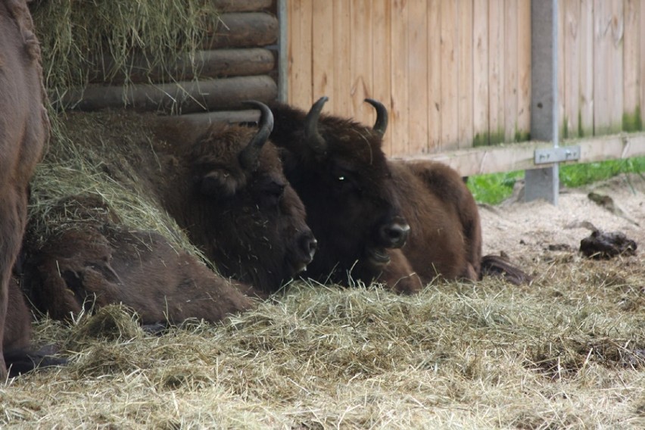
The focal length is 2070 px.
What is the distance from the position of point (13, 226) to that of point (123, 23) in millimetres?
5038

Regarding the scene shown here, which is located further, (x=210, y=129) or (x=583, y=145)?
(x=583, y=145)

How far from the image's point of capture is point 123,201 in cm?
1201

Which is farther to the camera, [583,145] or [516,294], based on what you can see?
[583,145]

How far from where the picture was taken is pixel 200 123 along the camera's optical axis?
1530 cm

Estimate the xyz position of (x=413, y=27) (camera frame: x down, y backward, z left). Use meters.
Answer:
(-1.76, -19.42, -0.86)

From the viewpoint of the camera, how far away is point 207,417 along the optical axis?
7.64 m

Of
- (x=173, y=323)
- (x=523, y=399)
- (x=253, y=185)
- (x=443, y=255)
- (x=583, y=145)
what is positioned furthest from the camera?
(x=583, y=145)

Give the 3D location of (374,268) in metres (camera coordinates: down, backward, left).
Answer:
(0.38, -14.70, -0.37)

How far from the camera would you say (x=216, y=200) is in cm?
1334

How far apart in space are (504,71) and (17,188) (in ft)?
45.4

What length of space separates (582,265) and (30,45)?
27.8ft

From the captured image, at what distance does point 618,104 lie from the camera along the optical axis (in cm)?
2544

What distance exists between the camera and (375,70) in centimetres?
1864

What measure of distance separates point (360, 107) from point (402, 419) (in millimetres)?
10594

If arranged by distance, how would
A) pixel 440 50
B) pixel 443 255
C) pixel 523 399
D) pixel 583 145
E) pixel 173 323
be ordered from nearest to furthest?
pixel 523 399
pixel 173 323
pixel 443 255
pixel 440 50
pixel 583 145

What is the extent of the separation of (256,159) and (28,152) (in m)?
4.83

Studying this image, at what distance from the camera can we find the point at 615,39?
82.8 ft

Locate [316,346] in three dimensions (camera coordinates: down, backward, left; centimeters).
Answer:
(65, -1018, 3)

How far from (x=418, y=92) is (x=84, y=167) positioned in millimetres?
7734

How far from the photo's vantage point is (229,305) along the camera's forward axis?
452 inches

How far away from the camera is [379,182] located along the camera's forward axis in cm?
1442

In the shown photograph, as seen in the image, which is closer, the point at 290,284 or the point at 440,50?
the point at 290,284
